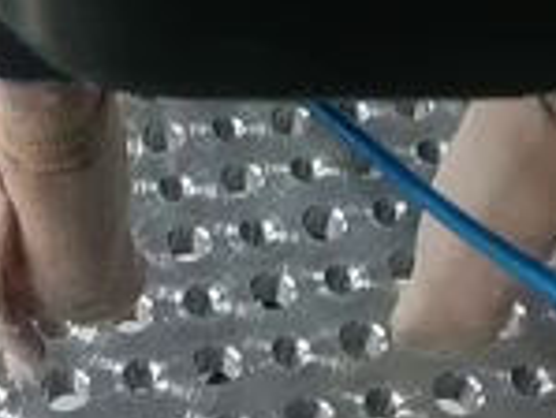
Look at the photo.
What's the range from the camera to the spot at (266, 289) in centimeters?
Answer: 22.6 cm.
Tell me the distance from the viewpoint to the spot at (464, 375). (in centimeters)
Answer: 21.4 cm.
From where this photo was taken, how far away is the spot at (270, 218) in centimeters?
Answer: 23.3 cm.
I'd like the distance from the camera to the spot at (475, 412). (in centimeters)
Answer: 21.0 cm.
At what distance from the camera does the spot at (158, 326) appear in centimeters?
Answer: 21.5 cm.
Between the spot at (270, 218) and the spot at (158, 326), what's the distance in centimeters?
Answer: 3.4 cm.
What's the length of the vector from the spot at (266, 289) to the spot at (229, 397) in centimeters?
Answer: 2.7 cm.
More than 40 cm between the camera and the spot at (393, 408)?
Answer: No.
